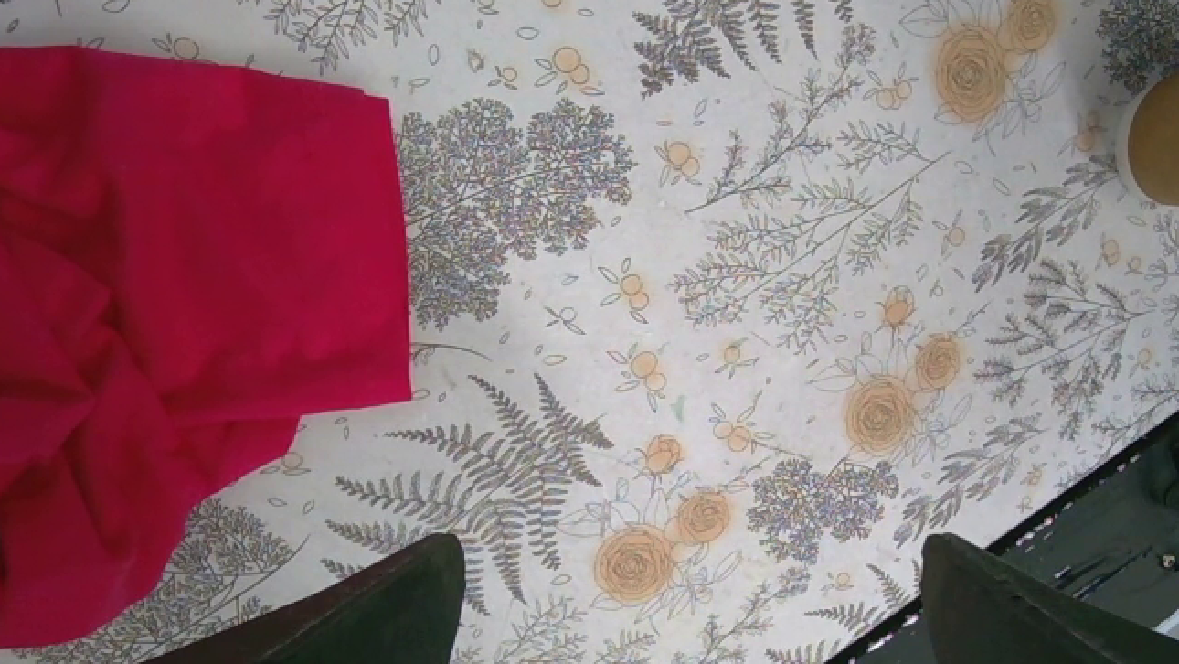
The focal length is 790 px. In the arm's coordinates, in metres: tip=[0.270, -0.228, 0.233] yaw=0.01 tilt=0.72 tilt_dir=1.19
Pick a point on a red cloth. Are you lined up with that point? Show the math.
Red cloth: pixel (169, 251)
Where the gripper would land, going straight down: (547, 383)
Offset right in the picture: about -0.137 m
Offset up in the picture: about 0.057 m
Picture right, in the arm's axes = (cos(yaw), sin(yaw)) = (cos(0.01), sin(0.01)) = (1.000, 0.010)
Picture up, in the arm's axes = (-sin(yaw), cos(yaw)) = (-0.010, 1.000)
Move = offset right * picture right + offset up * picture up = -0.137 * (1.000, 0.010) + 0.057 * (-0.010, 1.000) = (-0.138, 0.056) m
Goal = tip + move = (0.270, -0.228) + (-0.138, 0.056) = (0.132, -0.172) m
Length of the move = sqrt((-0.138)^2 + 0.056^2) = 0.149 m
Lined up (within 0.02 m)? 0.149 >= 0.02, so no
